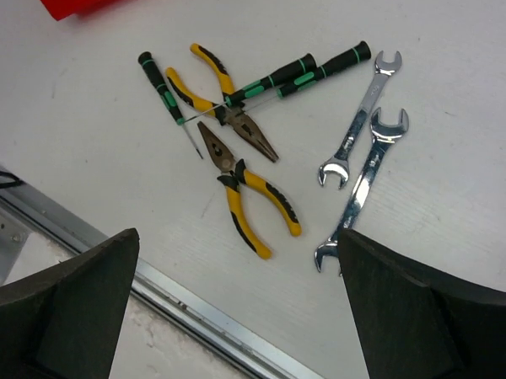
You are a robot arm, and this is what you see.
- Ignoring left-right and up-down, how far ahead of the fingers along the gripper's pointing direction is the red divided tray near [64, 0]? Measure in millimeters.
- To be level with the red divided tray near [64, 0], the gripper must still advance 356 mm.
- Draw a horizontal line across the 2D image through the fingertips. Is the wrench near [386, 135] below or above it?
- In the 2D image, the wrench near [386, 135] is above the fingertips.
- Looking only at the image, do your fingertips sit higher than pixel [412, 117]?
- No.
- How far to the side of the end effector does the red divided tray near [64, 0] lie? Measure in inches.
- Relative to the jaws, the side-to-side position of the red divided tray near [64, 0] is 8.2 in left.
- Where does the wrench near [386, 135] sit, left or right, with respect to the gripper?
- To center on the wrench near [386, 135], the arm must translate right.
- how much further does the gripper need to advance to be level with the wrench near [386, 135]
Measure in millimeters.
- The fingertips would draw level with the wrench near [386, 135] after a forward move of 166 mm.
